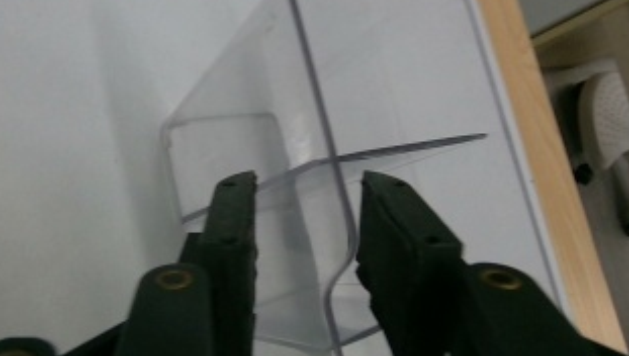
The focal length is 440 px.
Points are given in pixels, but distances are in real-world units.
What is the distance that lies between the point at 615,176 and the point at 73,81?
2.031 metres

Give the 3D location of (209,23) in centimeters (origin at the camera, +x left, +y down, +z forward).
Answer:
(4.8, -7.1, 19.7)

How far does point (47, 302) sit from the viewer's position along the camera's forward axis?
13.8 centimetres

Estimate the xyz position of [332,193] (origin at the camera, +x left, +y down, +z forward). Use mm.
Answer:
(-4, 3, 93)

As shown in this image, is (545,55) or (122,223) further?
(545,55)

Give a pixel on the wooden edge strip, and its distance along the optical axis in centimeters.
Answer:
[532, 108], 37.7 centimeters

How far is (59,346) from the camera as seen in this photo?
13.7 cm

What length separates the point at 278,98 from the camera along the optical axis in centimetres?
10.4

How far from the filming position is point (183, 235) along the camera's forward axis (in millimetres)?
169

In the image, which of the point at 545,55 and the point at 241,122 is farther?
the point at 545,55

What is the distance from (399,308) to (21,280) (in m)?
0.124

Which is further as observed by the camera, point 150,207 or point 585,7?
point 585,7

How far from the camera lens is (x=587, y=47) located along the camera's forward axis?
151.9cm

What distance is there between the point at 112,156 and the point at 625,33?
137.5 centimetres

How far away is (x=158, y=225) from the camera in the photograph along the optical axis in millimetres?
164

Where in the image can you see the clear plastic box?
[369,90]

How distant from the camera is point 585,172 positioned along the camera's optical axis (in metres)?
1.584

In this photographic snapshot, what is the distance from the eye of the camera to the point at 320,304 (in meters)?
0.104

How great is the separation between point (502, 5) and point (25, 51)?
1.205ft
